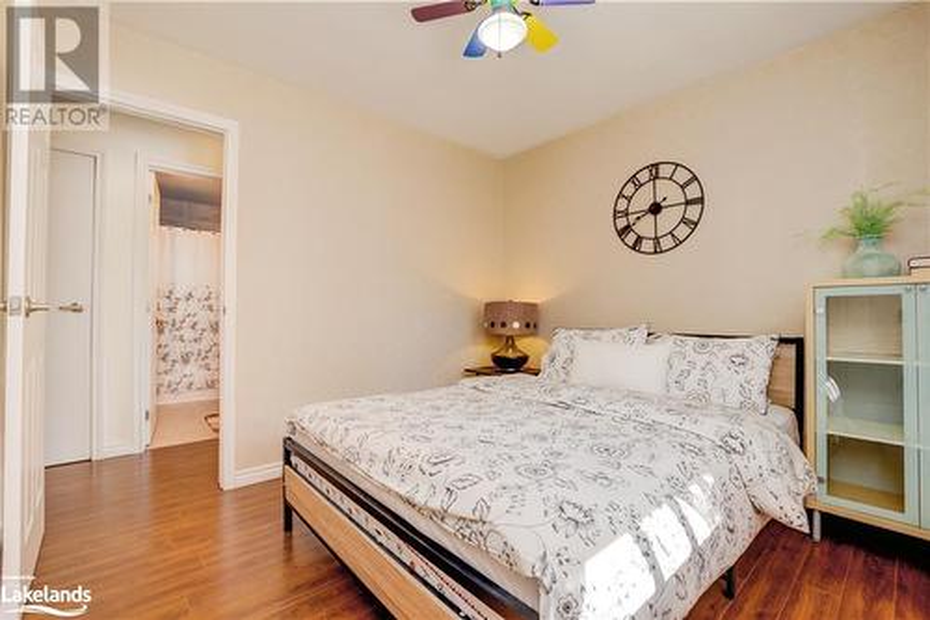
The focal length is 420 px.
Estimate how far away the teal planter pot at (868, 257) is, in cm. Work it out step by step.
Opposite edges: (843, 264), (900, 264)
Physical span: about 27.7 cm
Span in the image = 900 - 843 = 57 px
Distance from the camera = focal length * physical span / span in the image = 420 * 27.7 / 57 = 204.1 cm
